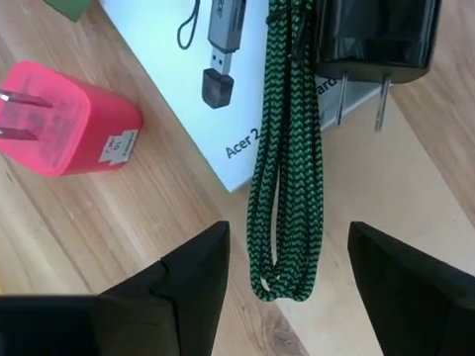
Operator: Would moving the gripper 60 millimetres in its pointing direction leave it still before the white card located at (191, 109)? (Y/N)
Robot: N
Operator: Which way in the onboard image, up or down, gets the tool pointing at the white card located at (191, 109)?
Robot: up
Operator: alignment move for the black charger plug located at (378, 36) (millimetres)? Positive means right and up.
Robot: (21, 63)
Operator: How far to go forward till I'm level with the pink-red plug cube located at (61, 118) (millimetres)?
Robot: 11
Operator: Can you see if the pink-red plug cube located at (61, 118) is left of the fingertips? (Y/N)
Robot: Y
